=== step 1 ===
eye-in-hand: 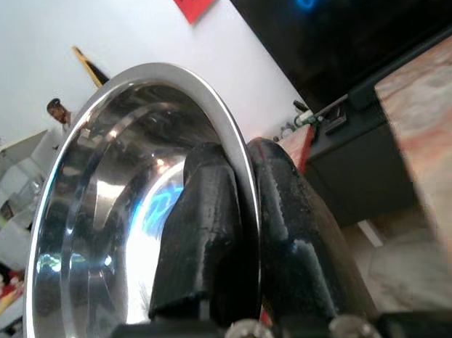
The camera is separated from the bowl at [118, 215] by 172 mm.
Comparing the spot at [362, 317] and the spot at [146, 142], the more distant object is the spot at [146, 142].
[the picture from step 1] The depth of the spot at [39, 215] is 163 mm.
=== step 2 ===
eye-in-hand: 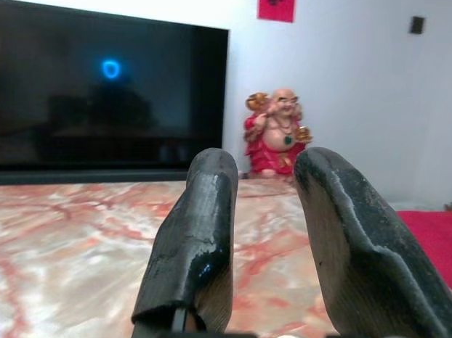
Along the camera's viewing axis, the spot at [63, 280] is 400 mm out.
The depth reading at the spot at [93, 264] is 441 mm.
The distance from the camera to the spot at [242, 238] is 543 mm.
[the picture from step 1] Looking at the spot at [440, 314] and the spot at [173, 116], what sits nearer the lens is the spot at [440, 314].
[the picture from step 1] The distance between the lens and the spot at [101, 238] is 170 mm.
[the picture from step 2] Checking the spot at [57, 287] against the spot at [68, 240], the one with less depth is the spot at [57, 287].
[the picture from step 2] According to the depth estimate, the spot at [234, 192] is 80 mm from the camera.
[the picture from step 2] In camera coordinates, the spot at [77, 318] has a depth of 338 mm.
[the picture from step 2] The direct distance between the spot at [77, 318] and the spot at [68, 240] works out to 193 mm.
